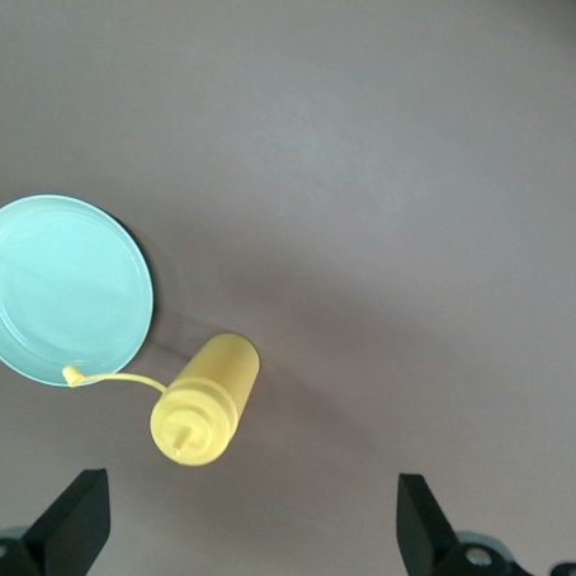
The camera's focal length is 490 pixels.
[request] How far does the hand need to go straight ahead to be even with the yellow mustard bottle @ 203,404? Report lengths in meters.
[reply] 0.197m in the pointing direction.
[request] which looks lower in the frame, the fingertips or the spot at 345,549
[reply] In the frame, the spot at 345,549 appears lower than the fingertips.
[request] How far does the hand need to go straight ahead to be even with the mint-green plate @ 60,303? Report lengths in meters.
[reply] 0.362m in the pointing direction.
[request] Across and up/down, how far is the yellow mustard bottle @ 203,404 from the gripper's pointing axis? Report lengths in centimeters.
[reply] It's 5.1cm left and 3.5cm down in the gripper's frame.
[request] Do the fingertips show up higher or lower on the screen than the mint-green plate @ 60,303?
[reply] The fingertips are lower in the image.
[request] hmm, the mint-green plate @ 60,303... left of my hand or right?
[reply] I'd say left.
